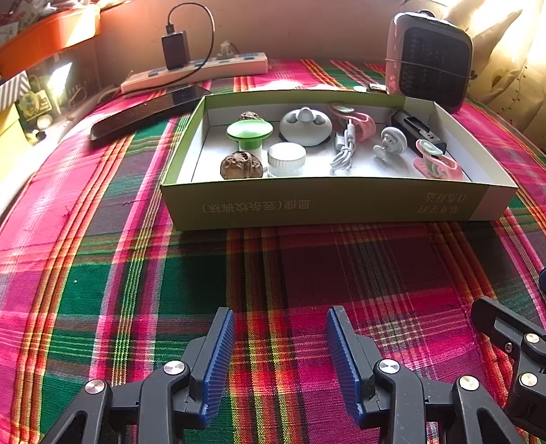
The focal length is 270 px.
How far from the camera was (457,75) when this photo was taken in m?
0.257

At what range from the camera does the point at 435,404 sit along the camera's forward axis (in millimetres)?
56

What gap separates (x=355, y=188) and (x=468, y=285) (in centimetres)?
9.1

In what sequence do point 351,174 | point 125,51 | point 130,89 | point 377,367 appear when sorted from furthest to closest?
point 125,51 > point 130,89 > point 351,174 > point 377,367

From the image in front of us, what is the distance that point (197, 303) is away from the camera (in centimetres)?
13.2

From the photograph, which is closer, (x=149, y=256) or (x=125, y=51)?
(x=149, y=256)

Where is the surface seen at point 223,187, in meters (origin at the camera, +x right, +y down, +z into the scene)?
(-0.025, -0.018, 0.139)

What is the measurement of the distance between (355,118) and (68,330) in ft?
0.873

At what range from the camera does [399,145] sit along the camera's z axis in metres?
0.207

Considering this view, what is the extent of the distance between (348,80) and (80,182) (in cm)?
39.9

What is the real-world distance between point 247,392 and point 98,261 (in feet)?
0.407

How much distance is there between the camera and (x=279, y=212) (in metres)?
0.154

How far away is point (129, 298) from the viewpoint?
0.438 feet

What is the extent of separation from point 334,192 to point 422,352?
95mm

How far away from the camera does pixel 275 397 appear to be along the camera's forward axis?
0.099 m

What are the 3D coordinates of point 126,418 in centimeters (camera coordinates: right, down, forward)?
(-4.5, 5.7, 5.7)

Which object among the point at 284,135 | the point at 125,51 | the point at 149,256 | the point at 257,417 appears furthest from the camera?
the point at 125,51

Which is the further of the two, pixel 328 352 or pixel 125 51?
pixel 125 51

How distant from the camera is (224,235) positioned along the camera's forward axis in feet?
0.534

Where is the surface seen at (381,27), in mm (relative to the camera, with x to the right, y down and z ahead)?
(233, -438, 464)

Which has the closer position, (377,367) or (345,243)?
(377,367)

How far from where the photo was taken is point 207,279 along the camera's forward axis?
5.59 inches

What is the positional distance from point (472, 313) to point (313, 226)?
0.356 ft
